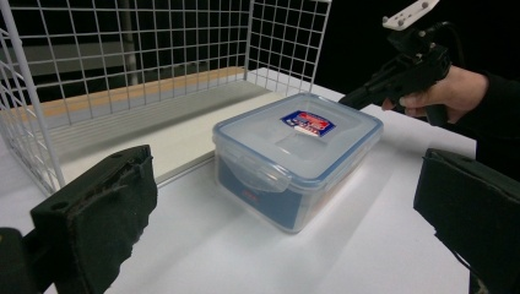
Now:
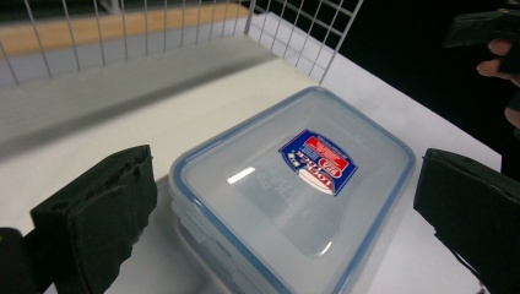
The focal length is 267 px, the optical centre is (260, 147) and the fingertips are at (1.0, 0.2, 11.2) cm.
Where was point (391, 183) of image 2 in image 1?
[363, 133]
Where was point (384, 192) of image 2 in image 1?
[357, 137]
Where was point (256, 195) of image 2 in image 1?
[268, 137]
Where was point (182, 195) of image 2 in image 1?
[222, 138]
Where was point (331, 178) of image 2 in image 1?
[317, 129]
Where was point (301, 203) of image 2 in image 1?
[298, 140]
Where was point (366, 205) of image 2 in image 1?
[343, 141]
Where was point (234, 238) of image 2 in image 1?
[257, 152]
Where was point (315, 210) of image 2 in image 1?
[308, 142]
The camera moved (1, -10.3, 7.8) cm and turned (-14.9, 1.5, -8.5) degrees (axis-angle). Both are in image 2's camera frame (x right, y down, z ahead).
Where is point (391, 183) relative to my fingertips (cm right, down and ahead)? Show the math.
In image 1: (363, 133)
Lens distortion: small
Corrected for the turn = (363, 133) rotated by (14.9, -1.5, 8.5) degrees = (365, 77)
Shift in y = 77 - 183 = -106 px
Pixels from centre = 77 - 147 = -70 px
Depth = (focal length * move down - pixels from centre * move ahead) / shift = (267 * (-10.3) - (-70) * 7.8) / (-106) = (-2750.1 - (-546)) / (-106) = -2204.1 / (-106) = 20.8 cm
Right of the camera = (x - centre x) * depth / focal length = (391 - 260) * 20.8 / 267 = 10.2 cm
Down from the camera = (y - centre y) * depth / focal length = (183 - 147) * 20.8 / 267 = 2.8 cm
Offset = (right, down, depth) - fingertips = (10.2, 2.8, 20.8) - (1.0, 0.2, 11.2) = (9.2, 2.6, 9.6) cm
If I closed now, would that point be between the fingertips? no
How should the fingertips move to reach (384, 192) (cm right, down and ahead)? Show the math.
In image 1: (357, 137)
Lens distortion: small
Corrected for the turn = (357, 137) rotated by (14.9, -1.5, 8.5) degrees = (358, 81)
Shift in y = 81 - 192 = -111 px
Pixels from centre = 81 - 147 = -66 px
Depth = (focal length * move down - pixels from centre * move ahead) / shift = (267 * (-10.3) - (-66) * 7.8) / (-111) = (-2750.1 - (-514.8)) / (-111) = -2235.3 / (-111) = 20.1 cm
Right of the camera: about 9.5 cm
Down from the camera: about 3.5 cm
Offset = (right, down, depth) - fingertips = (9.5, 3.5, 20.1) - (1.0, 0.2, 11.2) = (8.5, 3.3, 8.9) cm
If I closed now, would that point be between the fingertips? no
